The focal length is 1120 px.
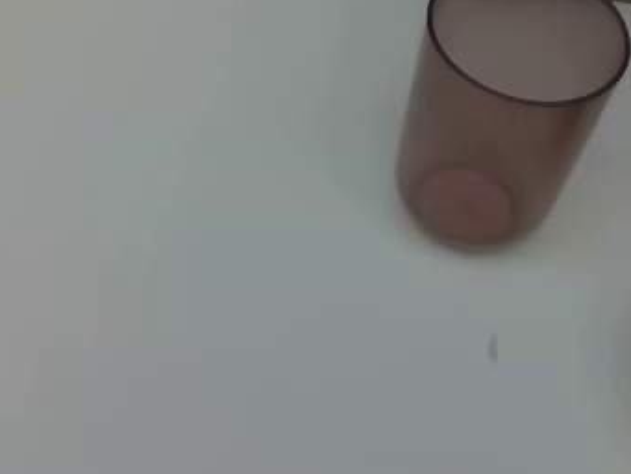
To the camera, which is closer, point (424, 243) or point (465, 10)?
point (465, 10)

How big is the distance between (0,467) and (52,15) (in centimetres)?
20.5

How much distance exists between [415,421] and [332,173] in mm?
111

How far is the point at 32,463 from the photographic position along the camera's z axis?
370 mm

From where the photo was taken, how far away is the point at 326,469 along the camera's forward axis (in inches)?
14.89

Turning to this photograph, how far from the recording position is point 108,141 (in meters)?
0.45

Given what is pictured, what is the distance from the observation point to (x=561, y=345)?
0.41m

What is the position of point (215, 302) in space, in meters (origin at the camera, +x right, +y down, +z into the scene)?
(-0.037, 0.024, 0.411)

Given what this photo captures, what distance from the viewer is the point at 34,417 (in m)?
0.38

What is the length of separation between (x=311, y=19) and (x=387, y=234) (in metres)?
0.12

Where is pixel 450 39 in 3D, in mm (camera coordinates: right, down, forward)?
(47, -69, 389)

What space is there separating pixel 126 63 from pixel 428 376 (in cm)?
18.5

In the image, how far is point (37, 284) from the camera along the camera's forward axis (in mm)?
409

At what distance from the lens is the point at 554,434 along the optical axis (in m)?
0.39

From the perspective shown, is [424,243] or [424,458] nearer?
[424,458]

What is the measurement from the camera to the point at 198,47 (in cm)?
48.2

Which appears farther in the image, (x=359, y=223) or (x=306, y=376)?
(x=359, y=223)

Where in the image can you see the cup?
(513, 99)
